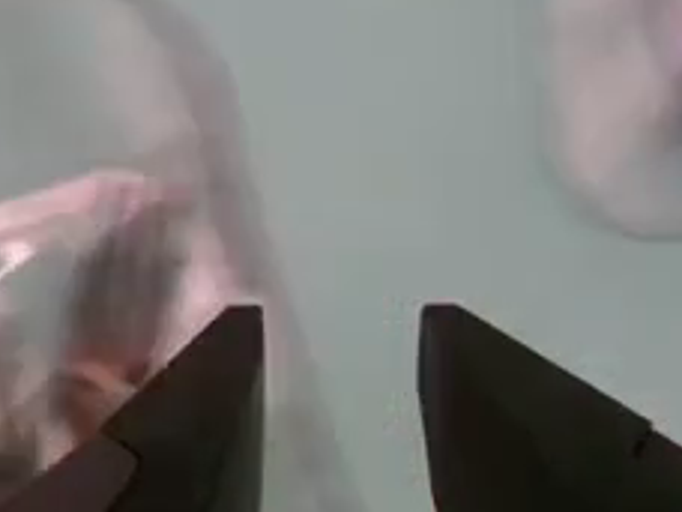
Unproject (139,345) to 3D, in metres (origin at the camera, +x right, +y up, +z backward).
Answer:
(-0.053, -0.023, -0.253)

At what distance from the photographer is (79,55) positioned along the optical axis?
0.265 m

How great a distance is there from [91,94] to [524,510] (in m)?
0.214

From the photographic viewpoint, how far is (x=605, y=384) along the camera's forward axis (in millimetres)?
264

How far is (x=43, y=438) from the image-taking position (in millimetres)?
245

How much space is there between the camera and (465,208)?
267 mm

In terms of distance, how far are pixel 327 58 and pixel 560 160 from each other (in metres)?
0.070

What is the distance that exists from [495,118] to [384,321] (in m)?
0.064

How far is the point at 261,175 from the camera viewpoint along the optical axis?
265 mm

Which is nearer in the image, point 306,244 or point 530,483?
point 530,483

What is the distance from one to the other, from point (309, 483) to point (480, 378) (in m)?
0.174

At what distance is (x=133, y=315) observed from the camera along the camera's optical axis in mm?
255

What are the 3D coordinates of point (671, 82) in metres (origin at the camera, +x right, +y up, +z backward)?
(0.090, 0.048, -0.273)

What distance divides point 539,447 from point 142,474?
0.097 feet

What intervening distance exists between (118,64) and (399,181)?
85mm

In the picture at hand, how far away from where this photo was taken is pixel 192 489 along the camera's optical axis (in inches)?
2.58

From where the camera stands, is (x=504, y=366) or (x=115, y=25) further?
(x=115, y=25)

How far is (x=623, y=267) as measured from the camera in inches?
10.54

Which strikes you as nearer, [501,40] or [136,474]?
[136,474]

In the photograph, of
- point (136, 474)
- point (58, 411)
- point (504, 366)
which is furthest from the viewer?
point (58, 411)

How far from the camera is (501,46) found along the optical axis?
27.3 centimetres

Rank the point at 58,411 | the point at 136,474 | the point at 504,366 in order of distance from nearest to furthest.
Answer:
the point at 136,474 < the point at 504,366 < the point at 58,411

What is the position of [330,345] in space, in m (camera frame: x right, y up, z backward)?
(-0.003, -0.023, -0.260)
